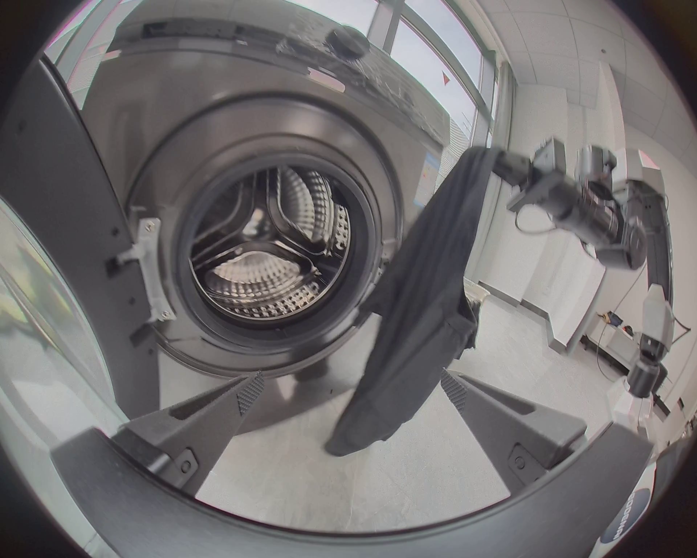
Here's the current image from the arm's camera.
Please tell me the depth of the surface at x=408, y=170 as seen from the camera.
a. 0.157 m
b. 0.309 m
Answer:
b
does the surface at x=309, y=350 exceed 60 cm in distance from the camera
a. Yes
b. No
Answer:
b
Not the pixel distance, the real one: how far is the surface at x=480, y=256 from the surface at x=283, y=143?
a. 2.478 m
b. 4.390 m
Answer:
a
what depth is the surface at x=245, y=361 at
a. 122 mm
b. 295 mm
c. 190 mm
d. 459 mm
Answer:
b
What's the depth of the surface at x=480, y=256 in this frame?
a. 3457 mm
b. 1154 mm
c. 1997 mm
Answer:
c
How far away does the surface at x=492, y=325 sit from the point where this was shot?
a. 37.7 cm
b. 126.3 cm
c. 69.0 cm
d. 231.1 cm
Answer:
b
